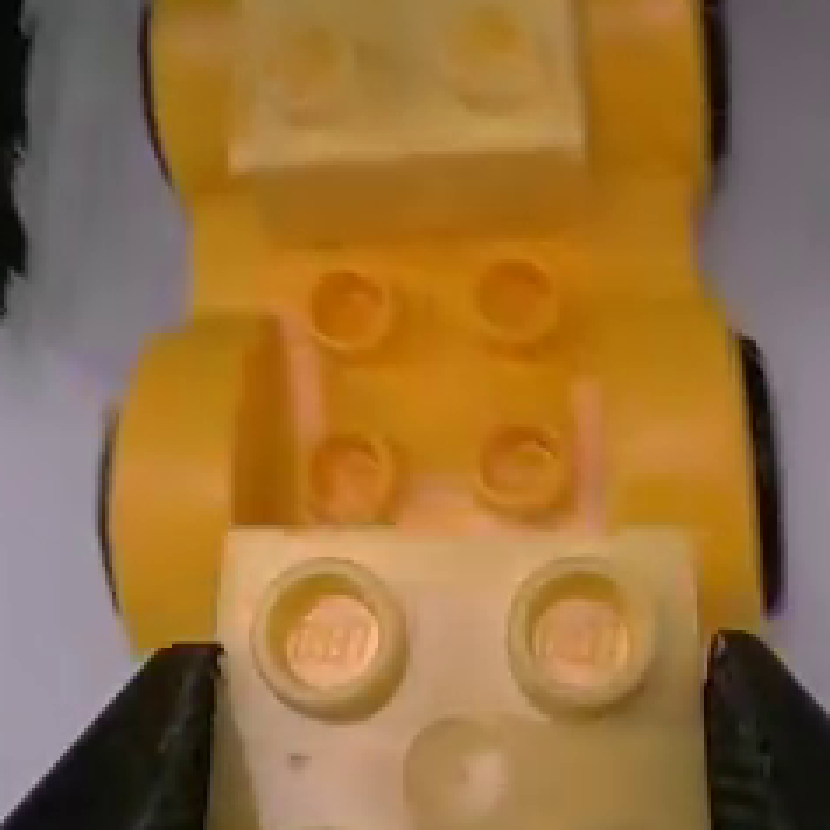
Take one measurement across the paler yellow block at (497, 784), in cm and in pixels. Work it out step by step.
Real size ~ 3.1 cm
Edge pixels: (215, 784), (705, 784)
Size in the image = 705 - 215 = 490 px
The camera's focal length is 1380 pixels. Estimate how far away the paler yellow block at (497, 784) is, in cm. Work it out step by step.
Depth = focal length * real size / size in the image = 1380 * 3.1 / 490 = 8.7 cm
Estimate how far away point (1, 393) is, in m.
0.159
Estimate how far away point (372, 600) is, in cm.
8.8
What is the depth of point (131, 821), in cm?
7.2
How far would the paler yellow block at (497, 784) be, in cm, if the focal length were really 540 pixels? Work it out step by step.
Depth = focal length * real size / size in the image = 540 * 3.1 / 490 = 3.4 cm
